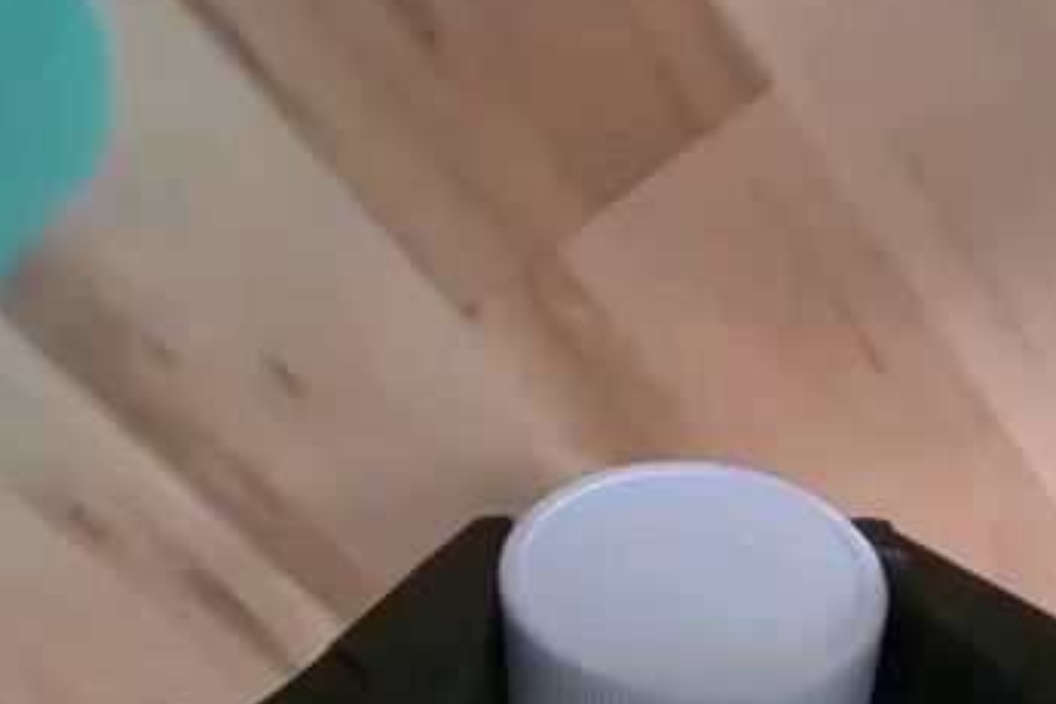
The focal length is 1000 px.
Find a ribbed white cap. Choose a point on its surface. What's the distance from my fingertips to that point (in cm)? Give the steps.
Where the fingertips would meet: at (698, 557), depth ≈ 10.9 cm
Ribbed white cap: at (696, 613), depth ≈ 8.4 cm
Ahead = object depth - fingertip depth = 8.4 - 10.9 = -2.5 cm
Right of the fingertips ≈ -0.3 cm
Down from the fingertips ≈ 0.1 cm
Straight-line distance = √(ahead² + right² + down²) = √((-2.5)² + (-0.3)² + 0.1²) = 2.5 cm
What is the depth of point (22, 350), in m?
0.122
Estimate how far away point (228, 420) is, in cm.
12.5
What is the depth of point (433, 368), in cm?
12.2
